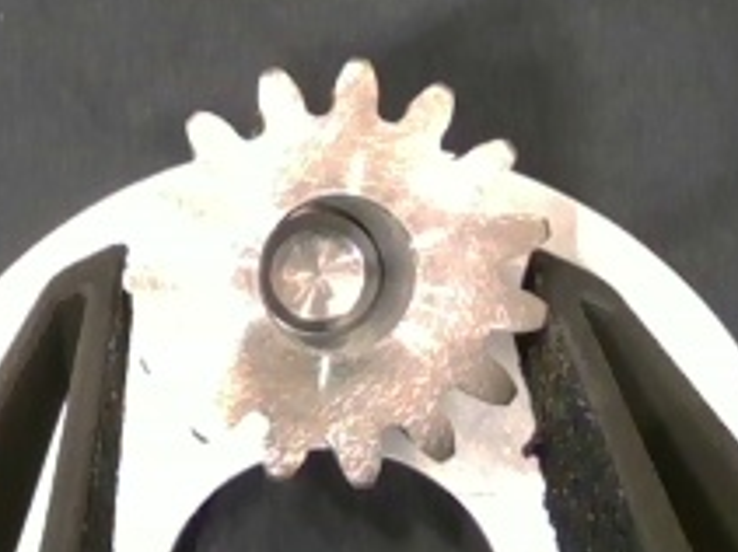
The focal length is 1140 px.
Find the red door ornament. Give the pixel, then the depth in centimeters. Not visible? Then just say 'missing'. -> missing
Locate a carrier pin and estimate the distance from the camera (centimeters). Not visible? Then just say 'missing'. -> (327,270), 11.2 cm
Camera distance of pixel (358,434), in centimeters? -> about 11.4 cm
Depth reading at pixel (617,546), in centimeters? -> about 9.4 cm
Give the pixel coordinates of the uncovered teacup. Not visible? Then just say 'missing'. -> missing
